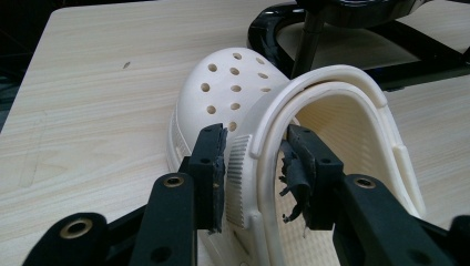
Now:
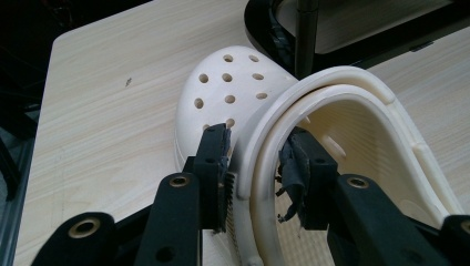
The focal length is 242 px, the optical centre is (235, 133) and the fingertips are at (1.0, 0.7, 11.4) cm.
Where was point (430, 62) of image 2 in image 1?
[400, 103]
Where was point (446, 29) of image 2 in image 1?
[415, 79]
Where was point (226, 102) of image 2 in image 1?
[232, 90]
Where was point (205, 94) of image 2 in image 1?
[212, 81]
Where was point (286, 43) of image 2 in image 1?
[281, 64]
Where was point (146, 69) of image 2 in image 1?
[147, 57]
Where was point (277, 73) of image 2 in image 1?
[279, 76]
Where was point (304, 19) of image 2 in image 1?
[307, 39]
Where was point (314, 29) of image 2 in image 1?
[313, 50]
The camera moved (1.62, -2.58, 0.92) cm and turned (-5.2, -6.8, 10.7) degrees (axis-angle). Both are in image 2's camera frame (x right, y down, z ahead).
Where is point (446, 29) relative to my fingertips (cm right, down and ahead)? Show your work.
Same point in image 1: (415, 79)
Lens distortion: small
Corrected for the turn = (415, 79) rotated by (5.2, 6.8, -10.7) degrees = (453, 8)
Shift in y = 8 − 29 = -21 px
Pixels from centre = 8 − 133 = -125 px
Depth = (focal length × move down − pixels from centre × move ahead) ÷ shift = (242 × (-2.58) − (-125) × 0.92) ÷ (-21) = (-624.36 − (-115)) ÷ (-21) = -509.36 ÷ (-21) = 24.3 cm
Right of the camera ≈ 21.4 cm
Down from the camera ≈ -10.5 cm
Offset = (right, down, depth) − fingertips = (21.4, -10.5, 24.3) − (1.0, 0.7, 11.4) = (20.4, -11.2, 12.9) cm
Between the fingers? no
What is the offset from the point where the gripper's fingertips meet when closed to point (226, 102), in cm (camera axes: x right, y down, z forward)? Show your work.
Same point in image 1: (232, 90)
Lens distortion: small
Corrected for the turn = (232, 90) rotated by (5.2, 6.8, -10.7) degrees = (251, 65)
Shift in y = 65 − 102 = -37 px
Pixels from centre = 65 − 133 = -68 px
Depth = (focal length × move down − pixels from centre × move ahead) ÷ shift = (242 × (-2.58) − (-68) × 0.92) ÷ (-37) = (-624.36 − (-62.56)) ÷ (-37) = -561.8 ÷ (-37) = 15.2 cm
Right of the camera = (x − centre x) × depth ÷ focal length = (226 − 235) × 15.2 ÷ 242 = -0.6 cm
Down from the camera = (y − centre y) × depth ÷ focal length = (102 − 133) × 15.2 ÷ 242 = -1.9 cm
Offset = (right, down, depth) − fingertips = (-0.6, -1.9, 15.2) − (1.0, 0.7, 11.4) = (-1.6, -2.6, 3.8) cm
Between the fingers? no
